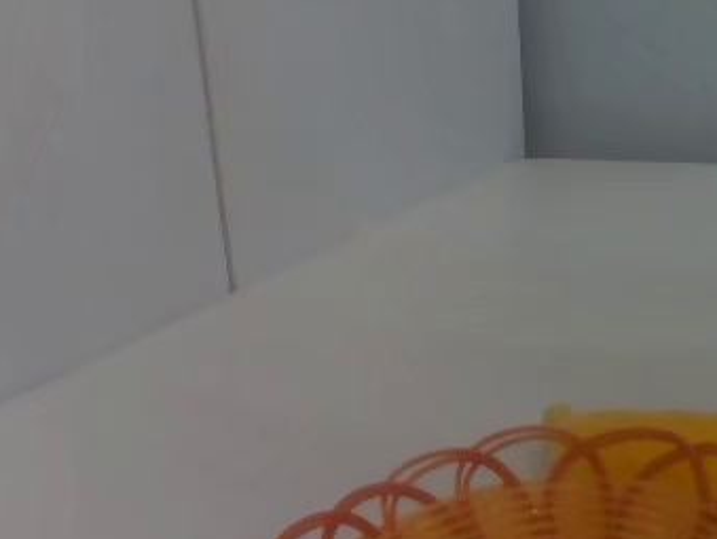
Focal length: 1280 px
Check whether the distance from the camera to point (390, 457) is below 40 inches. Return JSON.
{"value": true}

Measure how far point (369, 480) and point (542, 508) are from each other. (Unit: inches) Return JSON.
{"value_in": 4}

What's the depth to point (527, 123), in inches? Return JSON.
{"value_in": 39}

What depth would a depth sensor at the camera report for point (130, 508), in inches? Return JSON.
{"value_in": 19}

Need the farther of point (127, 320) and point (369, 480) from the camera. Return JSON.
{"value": "point (127, 320)"}

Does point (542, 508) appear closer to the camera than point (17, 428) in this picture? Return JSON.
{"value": true}

